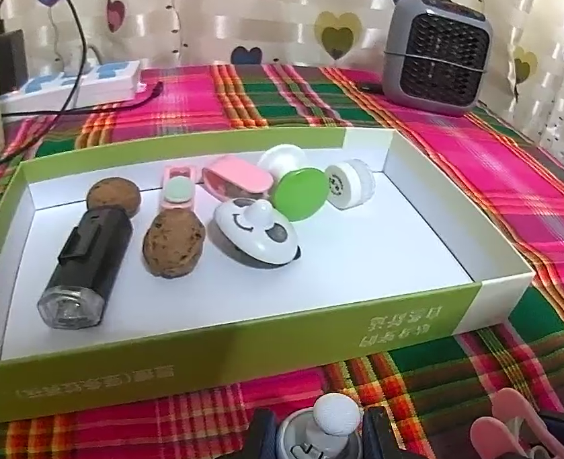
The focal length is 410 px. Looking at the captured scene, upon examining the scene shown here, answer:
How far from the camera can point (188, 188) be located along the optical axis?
21.2cm

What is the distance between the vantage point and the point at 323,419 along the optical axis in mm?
94

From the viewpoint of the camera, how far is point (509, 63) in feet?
1.82

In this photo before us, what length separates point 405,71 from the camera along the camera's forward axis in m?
0.41

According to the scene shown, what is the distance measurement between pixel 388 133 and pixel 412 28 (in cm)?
20.0

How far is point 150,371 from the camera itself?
0.13 meters

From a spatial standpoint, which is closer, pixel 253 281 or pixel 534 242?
pixel 253 281

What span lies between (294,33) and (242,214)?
45.0cm

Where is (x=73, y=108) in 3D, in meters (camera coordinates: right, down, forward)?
(-0.211, -0.132, 0.375)

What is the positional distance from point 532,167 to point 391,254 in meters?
0.26

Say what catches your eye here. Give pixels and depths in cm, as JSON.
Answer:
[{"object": "white knob", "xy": [320, 447], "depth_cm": 9.8}, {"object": "green-and-white box", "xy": [198, 355], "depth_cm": 13.0}]

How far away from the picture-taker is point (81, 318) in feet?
0.51

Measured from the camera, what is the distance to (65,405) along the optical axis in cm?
12.5

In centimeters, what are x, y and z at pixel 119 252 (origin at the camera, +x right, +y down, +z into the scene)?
(-7.7, 0.8, 18.7)

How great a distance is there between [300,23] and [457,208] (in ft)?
1.44

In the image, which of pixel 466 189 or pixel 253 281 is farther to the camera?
pixel 466 189

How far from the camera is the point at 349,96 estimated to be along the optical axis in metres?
0.45

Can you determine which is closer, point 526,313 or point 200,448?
point 200,448
